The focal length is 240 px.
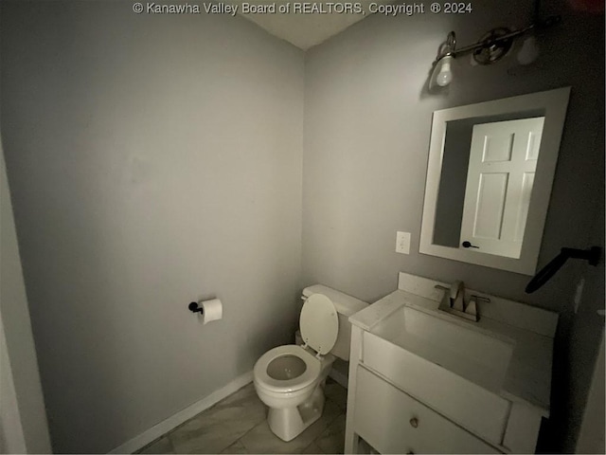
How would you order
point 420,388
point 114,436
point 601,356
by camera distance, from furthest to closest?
1. point 114,436
2. point 420,388
3. point 601,356

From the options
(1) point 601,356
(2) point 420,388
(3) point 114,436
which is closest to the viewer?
(1) point 601,356

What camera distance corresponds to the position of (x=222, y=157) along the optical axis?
4.75 ft

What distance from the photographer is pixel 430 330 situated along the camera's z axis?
1.18 meters

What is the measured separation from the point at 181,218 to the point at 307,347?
3.77ft

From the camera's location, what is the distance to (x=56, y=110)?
0.95 meters

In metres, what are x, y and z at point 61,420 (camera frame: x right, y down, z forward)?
(-1.10, 0.88, 1.08)

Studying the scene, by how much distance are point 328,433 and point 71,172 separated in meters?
1.90

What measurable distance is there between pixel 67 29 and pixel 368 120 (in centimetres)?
144

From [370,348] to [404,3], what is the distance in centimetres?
175

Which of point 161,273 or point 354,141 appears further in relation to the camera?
point 354,141

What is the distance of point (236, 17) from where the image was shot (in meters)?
1.41

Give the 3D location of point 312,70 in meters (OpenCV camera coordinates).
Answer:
(0.07, -1.13, 1.72)

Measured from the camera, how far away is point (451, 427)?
2.81ft

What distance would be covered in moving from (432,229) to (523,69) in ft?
2.49

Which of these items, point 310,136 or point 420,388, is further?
point 310,136

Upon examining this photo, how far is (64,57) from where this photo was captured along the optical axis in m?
0.95

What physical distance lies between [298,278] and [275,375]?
2.41 ft

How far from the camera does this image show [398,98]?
4.38ft

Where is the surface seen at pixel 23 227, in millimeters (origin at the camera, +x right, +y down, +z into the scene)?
(-1089, 2, 928)

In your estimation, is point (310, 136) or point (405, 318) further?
point (310, 136)

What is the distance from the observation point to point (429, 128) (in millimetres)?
1255

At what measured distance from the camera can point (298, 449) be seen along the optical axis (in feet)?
4.40
